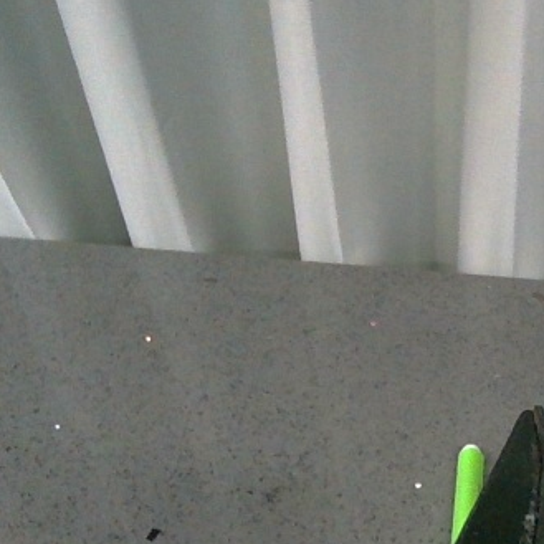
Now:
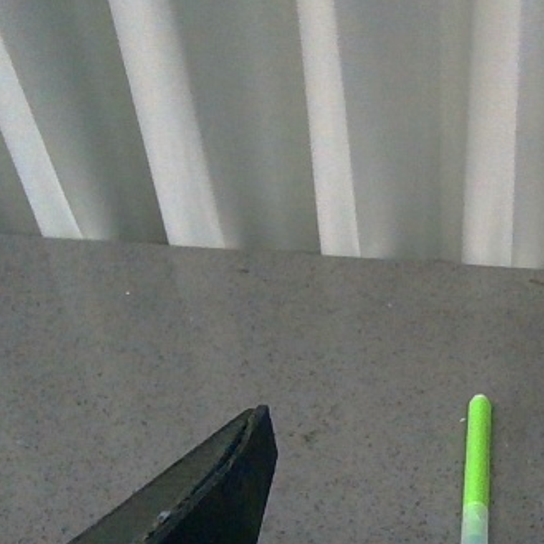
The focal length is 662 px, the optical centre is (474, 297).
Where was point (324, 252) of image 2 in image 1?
[304, 257]
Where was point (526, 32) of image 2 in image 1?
[533, 13]
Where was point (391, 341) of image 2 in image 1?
[372, 370]
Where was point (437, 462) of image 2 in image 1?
[419, 530]
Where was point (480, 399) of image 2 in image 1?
[471, 450]
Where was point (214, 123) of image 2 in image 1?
[175, 113]
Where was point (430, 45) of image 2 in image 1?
[421, 26]
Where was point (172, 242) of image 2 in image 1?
[135, 243]
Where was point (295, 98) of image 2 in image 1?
[267, 85]
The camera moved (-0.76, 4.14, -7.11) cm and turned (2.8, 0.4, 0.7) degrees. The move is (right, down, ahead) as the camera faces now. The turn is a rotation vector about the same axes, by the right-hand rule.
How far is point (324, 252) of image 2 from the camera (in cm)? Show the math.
In image 1: (304, 257)
Lens distortion: small
Corrected for the turn = (304, 257) rotated by (-2.8, -0.4, -0.7) degrees = (299, 291)
Parallax in y = 291 - 252 = 39 px
Pixels from centre = 291 - 297 = -6 px
Depth = (focal length × move down - pixels from centre × move ahead) / parallax = (662 × 4.14 - (-6) × (-7.11)) / 39 = (2740.68 - 42.66) / 39 = 2698.02 / 39 = 69.2 cm
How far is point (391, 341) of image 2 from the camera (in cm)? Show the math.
In image 1: (372, 370)
Lens distortion: small
Corrected for the turn = (372, 370) rotated by (-2.8, -0.4, -0.7) degrees = (368, 404)
Parallax in y = 404 - 341 = 63 px
Pixels from centre = 404 - 297 = 107 px
Depth = (focal length × move down - pixels from centre × move ahead) / parallax = (662 × 4.14 - 107 × (-7.11)) / 63 = (2740.68 - (-760.77)) / 63 = 3501.45 / 63 = 55.6 cm
